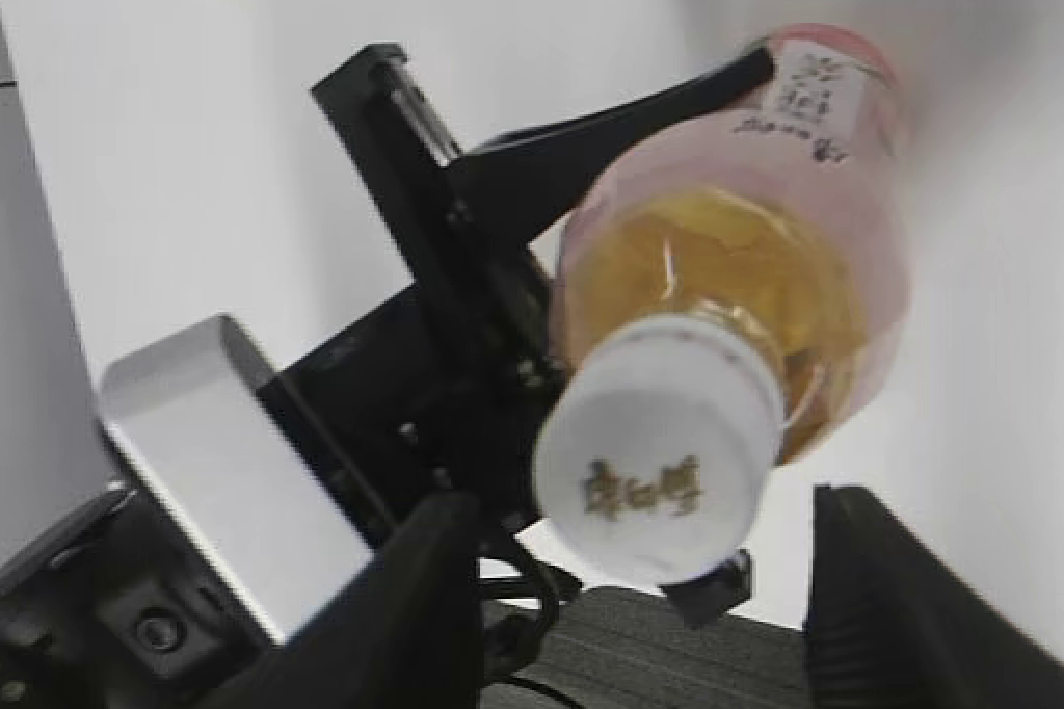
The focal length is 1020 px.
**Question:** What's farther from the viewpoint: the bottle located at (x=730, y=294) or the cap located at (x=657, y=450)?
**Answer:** the bottle

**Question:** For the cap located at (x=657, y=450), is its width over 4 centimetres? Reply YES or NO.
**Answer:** NO

